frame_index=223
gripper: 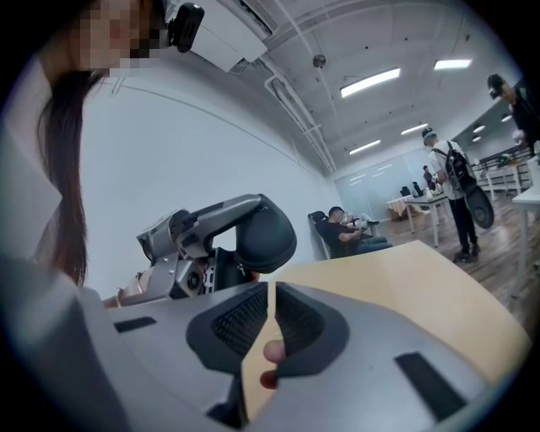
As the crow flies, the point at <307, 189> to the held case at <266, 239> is 2.29 metres.
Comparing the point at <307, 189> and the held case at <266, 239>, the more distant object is the point at <307, 189>.
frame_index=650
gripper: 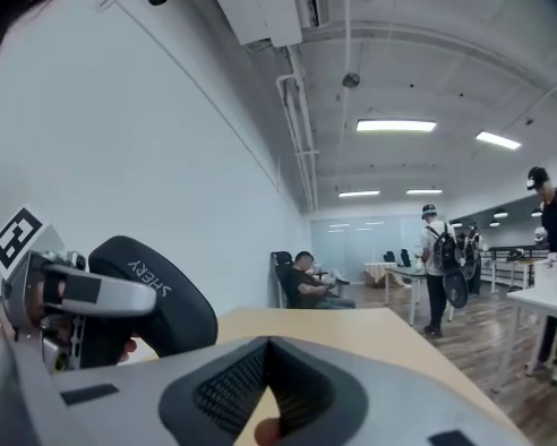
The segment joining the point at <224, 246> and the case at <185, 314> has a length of 1.00 metres.
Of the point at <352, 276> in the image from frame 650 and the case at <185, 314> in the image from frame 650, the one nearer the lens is the case at <185, 314> in the image from frame 650.
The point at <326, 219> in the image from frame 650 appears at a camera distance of 5.07 metres.
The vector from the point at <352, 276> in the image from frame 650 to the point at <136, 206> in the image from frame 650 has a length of 5.14 metres.
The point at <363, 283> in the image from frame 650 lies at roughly 4.47 metres from the camera.
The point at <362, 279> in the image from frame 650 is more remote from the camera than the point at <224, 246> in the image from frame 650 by 3.43 metres.
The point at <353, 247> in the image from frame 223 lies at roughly 1.41 metres from the camera.
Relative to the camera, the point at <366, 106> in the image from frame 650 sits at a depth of 2.61 metres.
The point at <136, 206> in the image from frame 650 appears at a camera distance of 0.51 metres.
